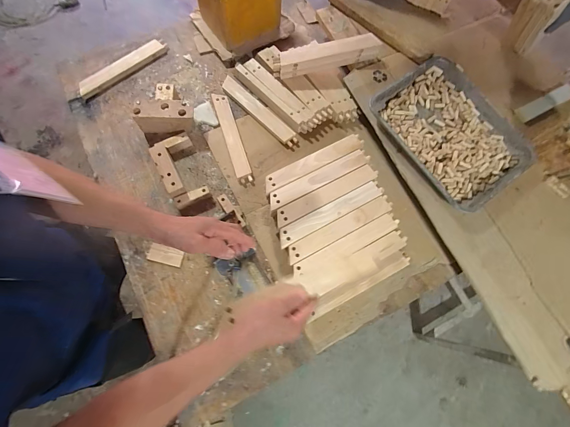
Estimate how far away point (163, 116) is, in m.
0.77
